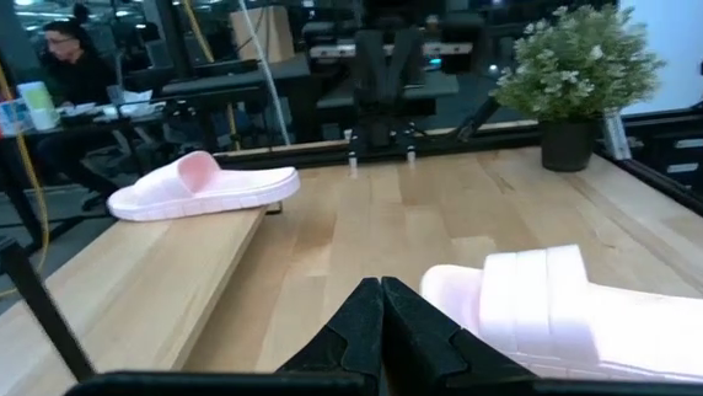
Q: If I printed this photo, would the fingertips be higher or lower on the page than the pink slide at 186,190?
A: lower
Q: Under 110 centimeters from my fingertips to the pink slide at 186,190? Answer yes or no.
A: yes
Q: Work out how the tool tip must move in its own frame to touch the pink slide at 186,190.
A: left by 20.9 centimeters / down by 7.1 centimeters / forward by 38.4 centimeters
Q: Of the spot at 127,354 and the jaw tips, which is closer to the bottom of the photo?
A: the spot at 127,354
